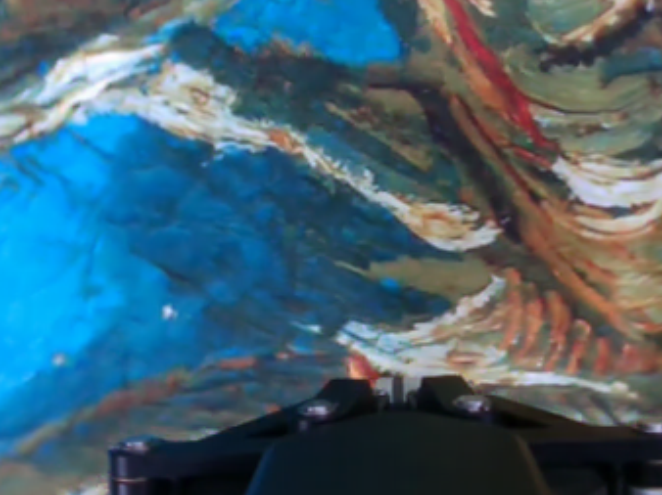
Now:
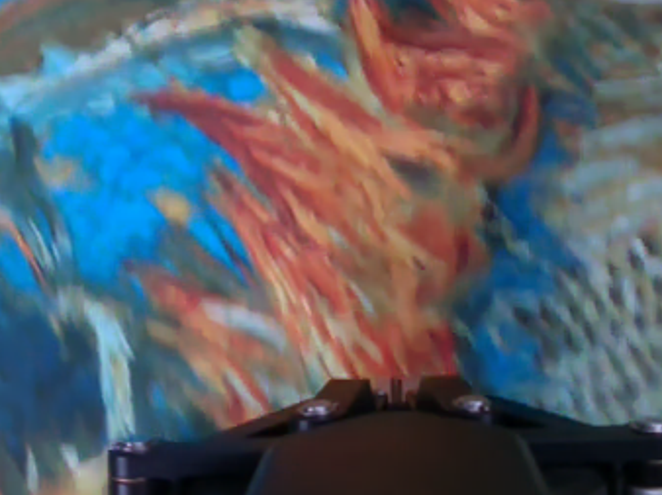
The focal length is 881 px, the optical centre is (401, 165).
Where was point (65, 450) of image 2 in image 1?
out of view
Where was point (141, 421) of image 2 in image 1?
out of view
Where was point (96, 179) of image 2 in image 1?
out of view
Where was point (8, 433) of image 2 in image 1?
out of view
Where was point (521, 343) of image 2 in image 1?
out of view
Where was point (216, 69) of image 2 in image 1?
out of view
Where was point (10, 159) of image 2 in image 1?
out of view
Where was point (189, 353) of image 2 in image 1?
out of view
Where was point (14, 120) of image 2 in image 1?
out of view
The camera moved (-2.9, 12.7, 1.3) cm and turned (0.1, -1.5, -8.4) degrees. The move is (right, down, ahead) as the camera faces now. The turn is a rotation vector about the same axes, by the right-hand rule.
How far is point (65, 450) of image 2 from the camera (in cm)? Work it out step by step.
In image 1: out of view, so can't triangulate
Depth by eye ≈ 29.5 cm
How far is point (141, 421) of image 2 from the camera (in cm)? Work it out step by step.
In image 1: out of view, so can't triangulate
Depth by eye ≈ 29.2 cm
